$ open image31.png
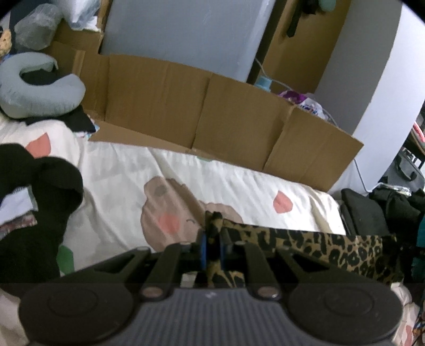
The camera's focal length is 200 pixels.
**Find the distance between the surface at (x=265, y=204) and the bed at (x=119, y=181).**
31.3 centimeters or so.

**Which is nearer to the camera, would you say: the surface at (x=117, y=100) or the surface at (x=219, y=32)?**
The surface at (x=219, y=32).

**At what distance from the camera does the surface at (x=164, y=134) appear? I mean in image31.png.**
I'd say 52.8 centimeters.

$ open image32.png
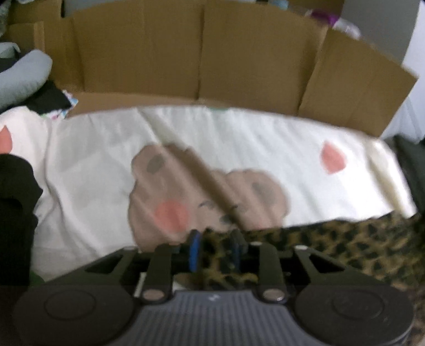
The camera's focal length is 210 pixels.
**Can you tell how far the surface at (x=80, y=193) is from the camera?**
It's about 20.8 centimeters away.

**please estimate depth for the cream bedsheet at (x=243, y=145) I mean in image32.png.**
About 29.8 centimeters from the camera.

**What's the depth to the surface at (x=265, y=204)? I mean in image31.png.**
That's 43.1 centimeters.

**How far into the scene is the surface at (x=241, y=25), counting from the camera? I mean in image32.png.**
About 28.7 centimeters.

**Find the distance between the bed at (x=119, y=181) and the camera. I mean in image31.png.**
I'd say 34.7 centimeters.

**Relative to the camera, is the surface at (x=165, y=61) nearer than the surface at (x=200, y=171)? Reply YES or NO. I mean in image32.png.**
NO.

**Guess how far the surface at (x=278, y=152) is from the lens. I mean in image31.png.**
That's 50.1 centimeters.

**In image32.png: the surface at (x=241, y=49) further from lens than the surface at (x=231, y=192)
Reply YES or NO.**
YES.

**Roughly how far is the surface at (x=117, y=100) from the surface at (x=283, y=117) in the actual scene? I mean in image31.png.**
I get 45.4 centimeters.

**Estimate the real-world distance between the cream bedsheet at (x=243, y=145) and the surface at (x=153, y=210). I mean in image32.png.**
Around 16.2 centimeters, point to point.

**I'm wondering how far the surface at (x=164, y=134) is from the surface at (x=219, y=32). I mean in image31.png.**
approx 32.2 centimeters

